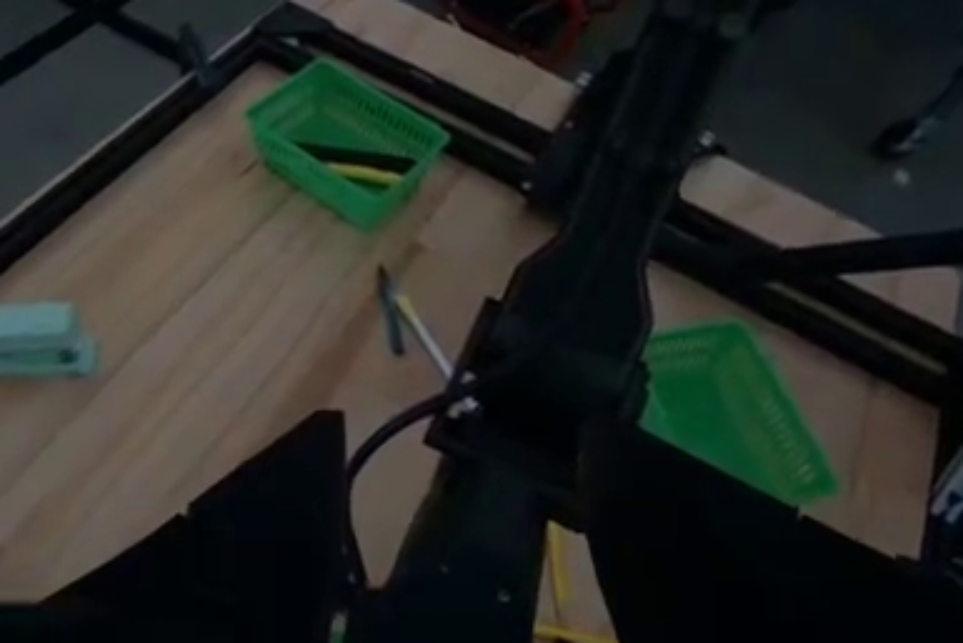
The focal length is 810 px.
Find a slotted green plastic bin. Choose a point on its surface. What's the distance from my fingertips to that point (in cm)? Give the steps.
Where the fingertips would meet: pixel (475, 459), depth ≈ 11.0 cm
Slotted green plastic bin: pixel (326, 108), depth ≈ 78.1 cm
Ahead = object depth - fingertip depth = 78.1 - 11.0 = 67.1 cm
Right of the fingertips ≈ -8.1 cm
Down from the fingertips ≈ -22.0 cm
Total distance = √(ahead² + right² + down²) = √(67.1² + (-8.1)² + (-22.0)²) = 71.1 cm
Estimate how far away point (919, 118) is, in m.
2.182
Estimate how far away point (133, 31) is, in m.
2.107
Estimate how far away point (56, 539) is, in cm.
52.6
